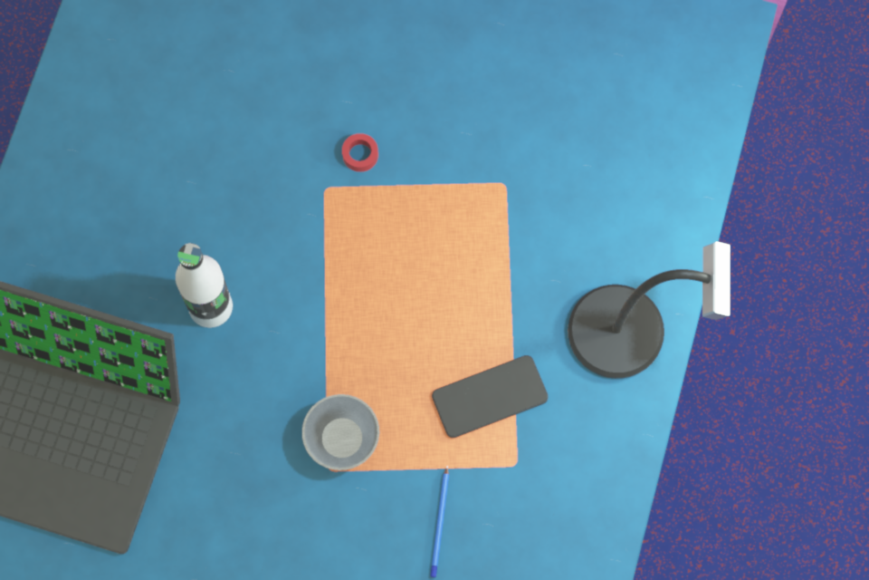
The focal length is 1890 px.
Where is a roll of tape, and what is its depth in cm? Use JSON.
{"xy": [358, 141], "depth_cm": 263.7}
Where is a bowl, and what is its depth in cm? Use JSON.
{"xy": [340, 431], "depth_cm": 252.6}
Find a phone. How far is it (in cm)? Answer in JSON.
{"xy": [490, 396], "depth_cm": 253.6}
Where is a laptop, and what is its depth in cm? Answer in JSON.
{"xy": [81, 416], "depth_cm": 252.3}
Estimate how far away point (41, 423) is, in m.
2.519
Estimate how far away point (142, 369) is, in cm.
246.1
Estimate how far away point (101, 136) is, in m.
2.650
